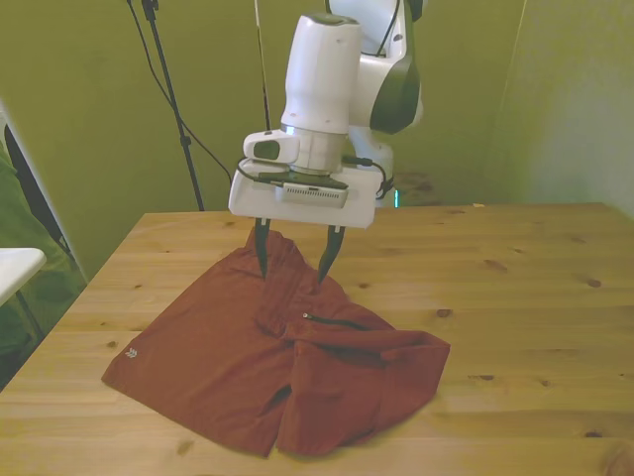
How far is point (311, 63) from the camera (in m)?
0.43
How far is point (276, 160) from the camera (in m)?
0.47
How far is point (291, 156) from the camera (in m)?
0.47
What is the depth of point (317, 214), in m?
0.53
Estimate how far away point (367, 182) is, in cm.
52.1
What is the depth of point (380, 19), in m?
0.60
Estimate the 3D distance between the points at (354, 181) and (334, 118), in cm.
9.2
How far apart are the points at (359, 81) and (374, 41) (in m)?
0.18
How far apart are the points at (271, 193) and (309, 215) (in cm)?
6.0
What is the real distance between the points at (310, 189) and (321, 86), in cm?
13.3
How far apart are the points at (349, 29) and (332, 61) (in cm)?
4.4
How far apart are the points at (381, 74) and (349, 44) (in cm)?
8.6
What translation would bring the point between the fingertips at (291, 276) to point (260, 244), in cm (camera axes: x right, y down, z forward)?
-4.2, -4.8, -4.0
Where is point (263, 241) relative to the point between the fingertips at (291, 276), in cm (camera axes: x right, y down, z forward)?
-3.8, -5.3, -4.1
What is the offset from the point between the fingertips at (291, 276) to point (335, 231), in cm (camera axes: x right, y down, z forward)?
6.4, -6.7, -3.0
